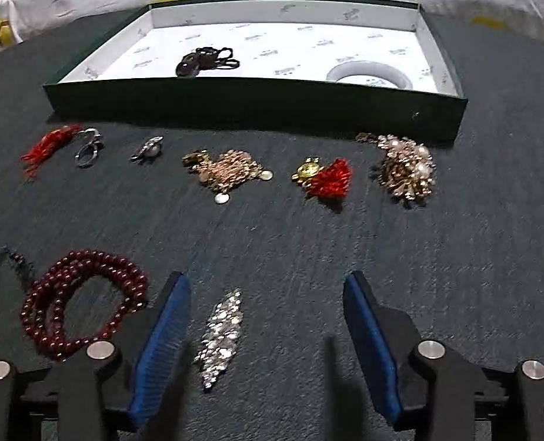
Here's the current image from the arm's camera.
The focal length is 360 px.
The estimated depth of pixel (457,275) from the camera is 156 millimetres.
Pixel (74,201) appears at a camera distance of 205 millimetres.
Looking through the camera, pixel (67,377) is about 64 millimetres away.
The camera is separated from pixel (343,234) by 178 millimetres.
